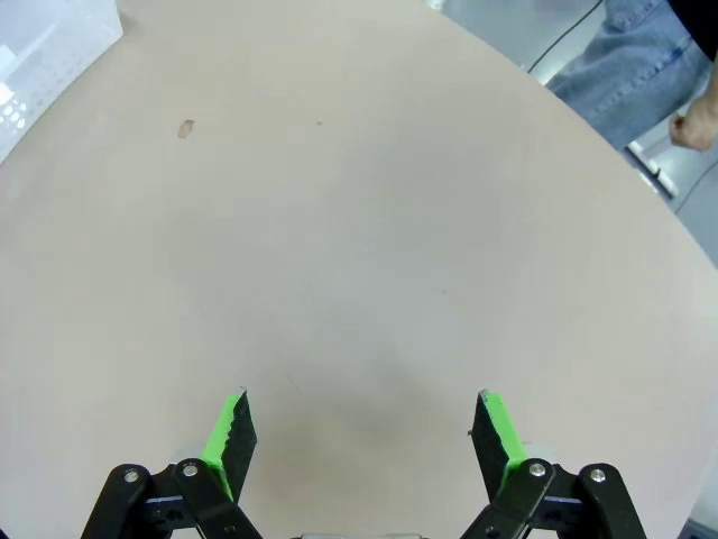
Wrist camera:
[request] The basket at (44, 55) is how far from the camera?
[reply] The camera's distance to the basket at (44, 55) comes out to 7.8 in.
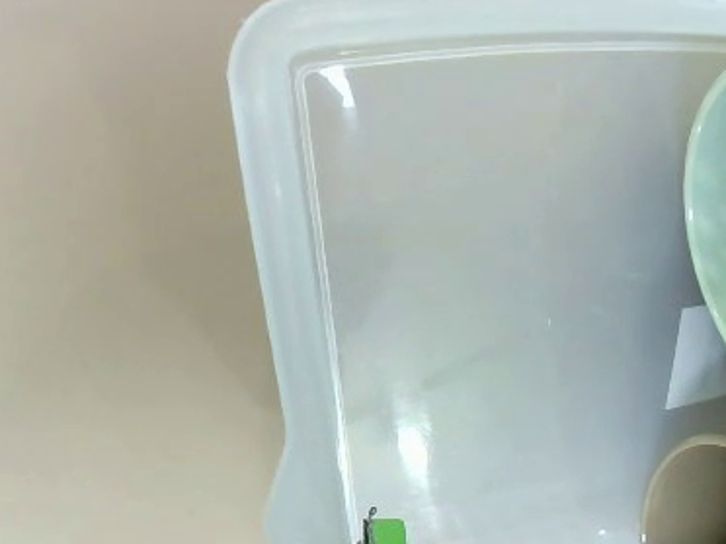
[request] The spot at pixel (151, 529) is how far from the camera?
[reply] The camera's distance to the spot at pixel (151, 529) comes out to 11.0 in.
